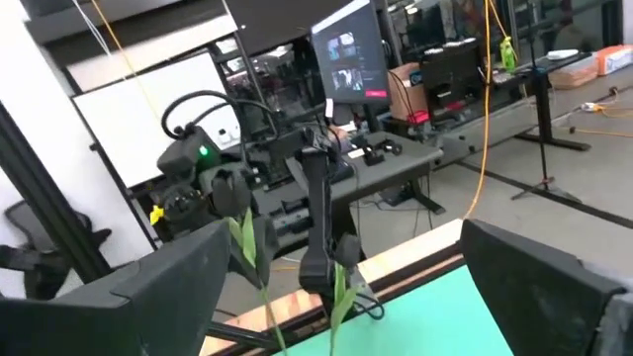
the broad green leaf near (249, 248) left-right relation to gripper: Left.
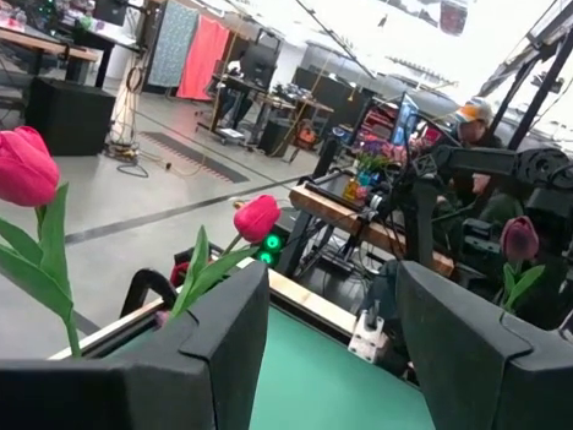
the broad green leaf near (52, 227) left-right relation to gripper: Left.
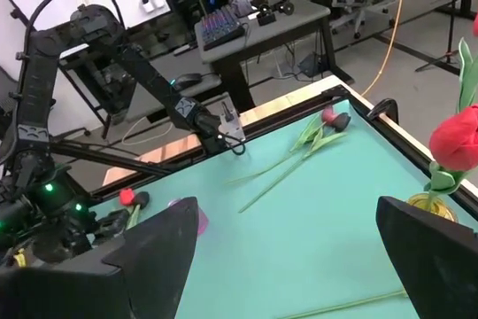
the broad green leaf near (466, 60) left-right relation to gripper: Right.
